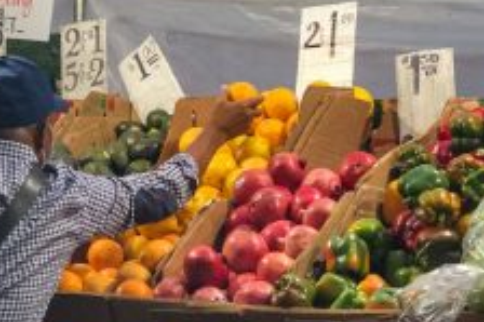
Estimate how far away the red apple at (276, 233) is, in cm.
520.3
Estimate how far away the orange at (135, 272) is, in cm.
533.2
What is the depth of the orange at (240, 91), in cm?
621.9
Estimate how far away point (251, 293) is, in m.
4.871
